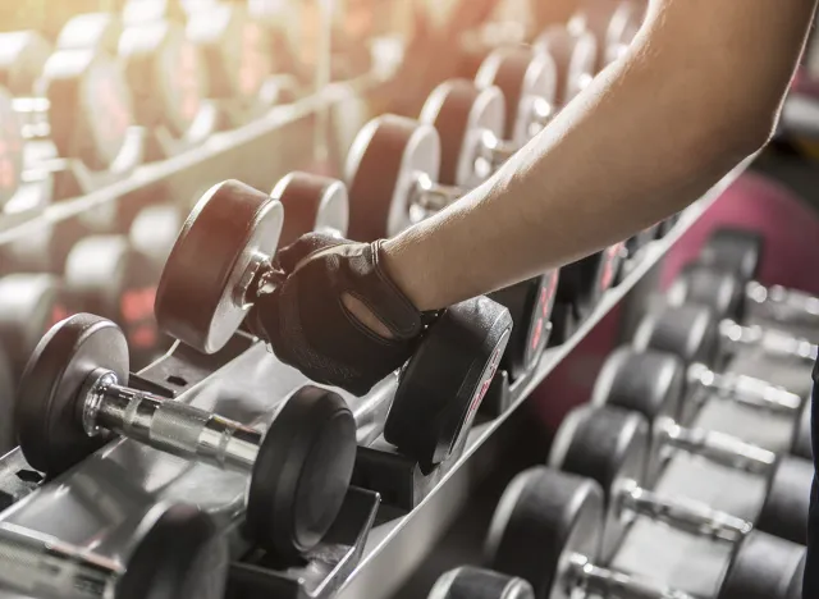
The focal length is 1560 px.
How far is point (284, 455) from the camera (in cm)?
104.7
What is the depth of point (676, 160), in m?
0.974
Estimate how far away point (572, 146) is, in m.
0.999
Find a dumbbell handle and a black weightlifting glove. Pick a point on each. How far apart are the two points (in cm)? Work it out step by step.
Dumbbell handle: pixel (169, 425), depth ≈ 113.0 cm
Black weightlifting glove: pixel (328, 319), depth ≈ 115.3 cm
Offset in the image plane ≈ 13.7 cm
Depth offset = 115.3 − 113.0 = 2.3 cm
Distance = √(offset in the image plane² + depth offset²) = √(13.7² + 2.3²) = 13.9 cm
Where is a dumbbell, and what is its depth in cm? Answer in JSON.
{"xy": [247, 280], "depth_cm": 121.0}
